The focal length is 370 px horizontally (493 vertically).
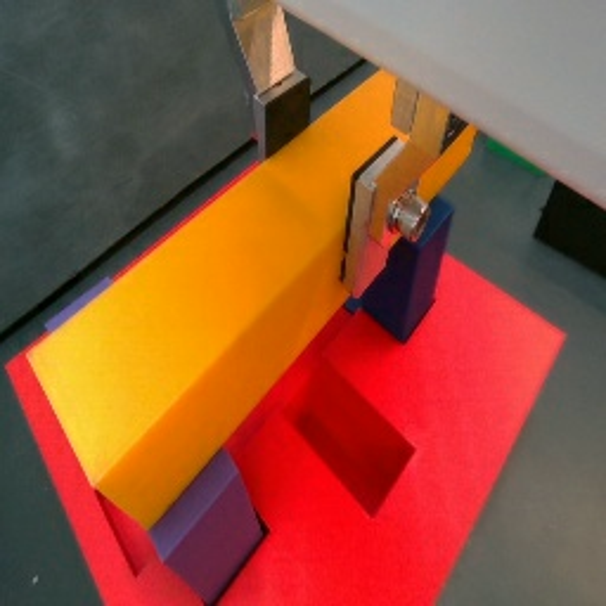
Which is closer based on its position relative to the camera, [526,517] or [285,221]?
[285,221]

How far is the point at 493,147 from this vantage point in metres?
0.38

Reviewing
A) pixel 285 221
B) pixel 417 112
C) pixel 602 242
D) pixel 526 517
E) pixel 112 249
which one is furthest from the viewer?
pixel 112 249

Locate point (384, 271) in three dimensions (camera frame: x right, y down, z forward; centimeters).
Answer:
(4.6, -1.3, 19.1)

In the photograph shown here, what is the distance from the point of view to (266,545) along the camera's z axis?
162mm

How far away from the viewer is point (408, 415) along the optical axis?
18.7 centimetres

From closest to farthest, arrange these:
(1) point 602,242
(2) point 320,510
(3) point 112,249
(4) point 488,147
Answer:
(2) point 320,510
(1) point 602,242
(3) point 112,249
(4) point 488,147

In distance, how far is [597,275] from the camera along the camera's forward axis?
290 millimetres

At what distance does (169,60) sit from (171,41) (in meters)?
0.01

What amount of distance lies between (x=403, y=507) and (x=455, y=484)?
2.6 cm

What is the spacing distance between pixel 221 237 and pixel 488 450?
0.15 metres

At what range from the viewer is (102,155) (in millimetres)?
337

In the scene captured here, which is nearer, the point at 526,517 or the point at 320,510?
the point at 320,510

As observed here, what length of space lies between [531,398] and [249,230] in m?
0.16

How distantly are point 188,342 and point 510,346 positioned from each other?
0.18 meters

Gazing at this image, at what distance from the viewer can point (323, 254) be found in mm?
118

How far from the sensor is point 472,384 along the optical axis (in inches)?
7.59

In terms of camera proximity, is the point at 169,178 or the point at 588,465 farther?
the point at 169,178

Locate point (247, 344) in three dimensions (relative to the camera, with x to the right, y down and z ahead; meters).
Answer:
(-0.014, 0.008, 0.106)

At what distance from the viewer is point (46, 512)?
230 millimetres

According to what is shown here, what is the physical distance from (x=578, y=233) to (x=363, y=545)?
0.26m

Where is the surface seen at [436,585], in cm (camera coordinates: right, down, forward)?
(5.8, 8.6, 15.0)

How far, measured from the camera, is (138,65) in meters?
0.35
